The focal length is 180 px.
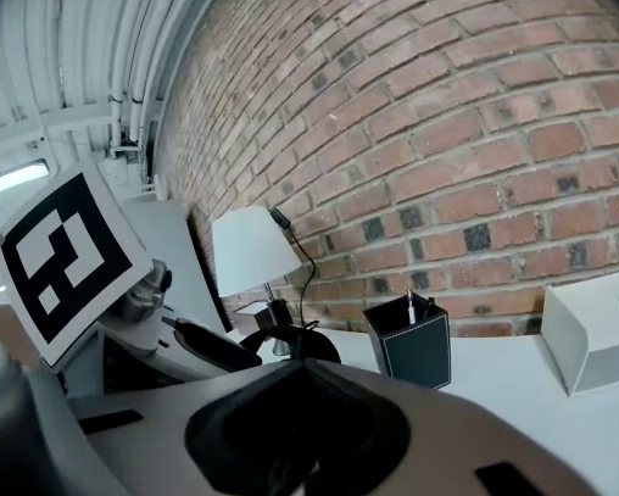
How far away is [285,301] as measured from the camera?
598mm

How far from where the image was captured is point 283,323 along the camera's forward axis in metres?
0.445

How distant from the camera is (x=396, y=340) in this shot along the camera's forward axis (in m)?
0.177

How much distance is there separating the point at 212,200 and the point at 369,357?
865mm

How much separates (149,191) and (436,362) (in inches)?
77.96

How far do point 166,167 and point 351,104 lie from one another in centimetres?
170.2

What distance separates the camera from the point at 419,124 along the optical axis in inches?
10.14

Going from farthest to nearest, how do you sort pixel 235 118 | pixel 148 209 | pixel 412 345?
pixel 148 209, pixel 235 118, pixel 412 345

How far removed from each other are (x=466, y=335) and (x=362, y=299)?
22.9cm

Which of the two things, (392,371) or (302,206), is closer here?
(392,371)

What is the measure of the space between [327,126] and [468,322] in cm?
47.9

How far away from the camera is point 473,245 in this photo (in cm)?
24.4

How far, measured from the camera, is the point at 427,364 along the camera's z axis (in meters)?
0.177

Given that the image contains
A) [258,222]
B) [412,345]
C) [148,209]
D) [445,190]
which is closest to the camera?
[412,345]

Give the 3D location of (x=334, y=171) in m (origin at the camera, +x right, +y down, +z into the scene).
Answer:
(0.054, -0.165, 0.385)

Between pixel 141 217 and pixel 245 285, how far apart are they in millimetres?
891

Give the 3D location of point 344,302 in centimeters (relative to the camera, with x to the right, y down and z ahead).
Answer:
(8.8, 13.6, 44.2)

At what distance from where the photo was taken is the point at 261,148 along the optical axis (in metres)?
0.510

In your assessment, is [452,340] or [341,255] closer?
[452,340]

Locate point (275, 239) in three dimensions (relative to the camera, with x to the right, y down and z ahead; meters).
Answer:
(-0.073, -0.019, 0.400)

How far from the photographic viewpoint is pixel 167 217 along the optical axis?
86.6 cm

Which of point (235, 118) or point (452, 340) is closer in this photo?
point (452, 340)

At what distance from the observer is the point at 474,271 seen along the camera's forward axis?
0.247m
